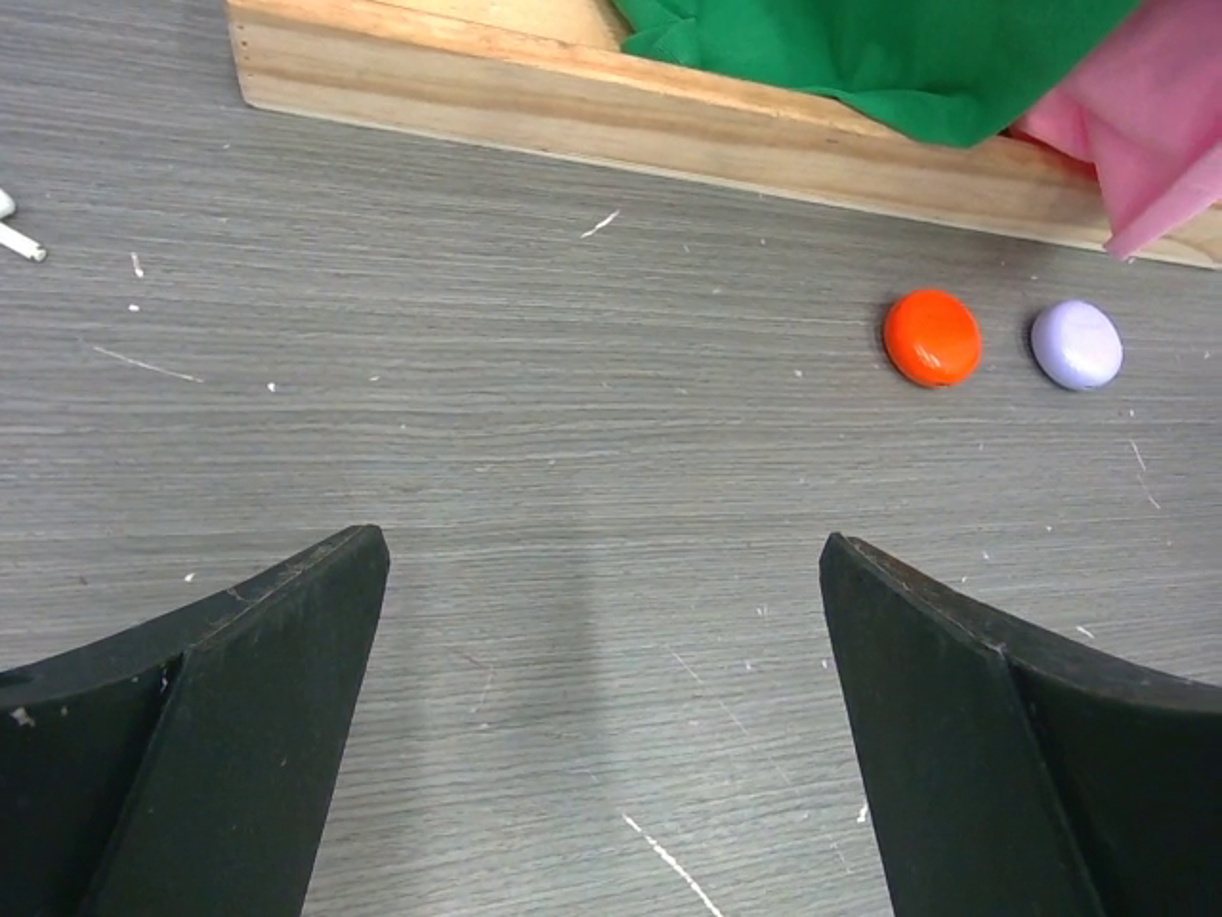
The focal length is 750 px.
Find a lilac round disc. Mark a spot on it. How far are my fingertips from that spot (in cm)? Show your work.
Where the fingertips would meet: at (600, 546), depth ≈ 14.9 cm
Lilac round disc: at (1075, 339), depth ≈ 38.1 cm
Ahead = object depth − fingertip depth = 38.1 − 14.9 = 23.2 cm
Right of the fingertips ≈ 24.2 cm
Down from the fingertips ≈ -8.0 cm
Total distance = √(ahead² + right² + down²) = √(23.2² + 24.2² + (-8.0)²) = 34.5 cm
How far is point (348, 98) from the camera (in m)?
0.304
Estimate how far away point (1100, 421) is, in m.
0.396
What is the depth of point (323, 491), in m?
0.266
